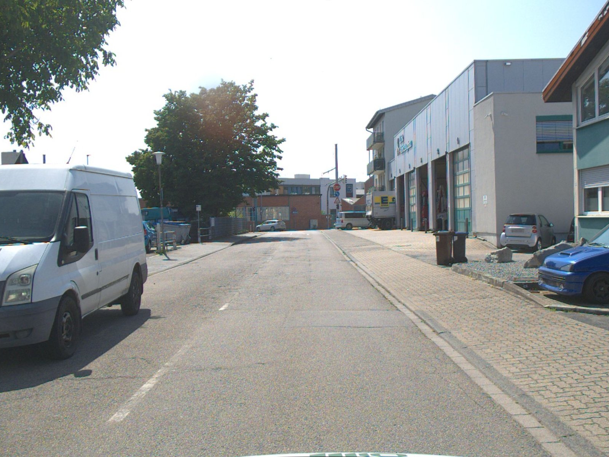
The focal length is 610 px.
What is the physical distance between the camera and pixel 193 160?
4841 cm

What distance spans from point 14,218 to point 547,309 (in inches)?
309

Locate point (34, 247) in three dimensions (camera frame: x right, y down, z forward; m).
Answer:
(-2.99, 0.20, 6.93)

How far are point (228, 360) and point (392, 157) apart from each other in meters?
56.5

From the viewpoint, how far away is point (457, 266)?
15735 millimetres

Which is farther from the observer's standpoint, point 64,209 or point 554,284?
point 554,284

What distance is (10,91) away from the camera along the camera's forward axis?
590 inches

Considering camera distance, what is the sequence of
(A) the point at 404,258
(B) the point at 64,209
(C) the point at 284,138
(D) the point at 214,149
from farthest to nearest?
1. (C) the point at 284,138
2. (D) the point at 214,149
3. (A) the point at 404,258
4. (B) the point at 64,209

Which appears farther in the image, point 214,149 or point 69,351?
point 214,149

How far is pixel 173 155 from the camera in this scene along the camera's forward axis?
183 ft

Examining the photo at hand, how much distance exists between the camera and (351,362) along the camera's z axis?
6615 mm

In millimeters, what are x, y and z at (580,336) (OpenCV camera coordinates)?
(3326, 1236, 7302)

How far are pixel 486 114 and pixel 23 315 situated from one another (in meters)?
25.4

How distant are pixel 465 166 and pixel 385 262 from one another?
16.5 meters

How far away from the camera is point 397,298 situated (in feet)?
39.5

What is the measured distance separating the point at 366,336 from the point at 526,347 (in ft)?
6.93

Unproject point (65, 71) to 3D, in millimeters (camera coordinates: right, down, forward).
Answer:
(-5946, -3717, 15479)

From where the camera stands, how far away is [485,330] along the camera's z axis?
8.07 meters

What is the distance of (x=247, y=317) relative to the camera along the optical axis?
32.1 ft

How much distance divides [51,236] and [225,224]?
150 feet

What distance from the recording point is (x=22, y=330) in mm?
6475

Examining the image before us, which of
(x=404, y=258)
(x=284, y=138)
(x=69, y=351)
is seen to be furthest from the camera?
(x=284, y=138)

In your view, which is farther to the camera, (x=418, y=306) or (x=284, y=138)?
(x=284, y=138)
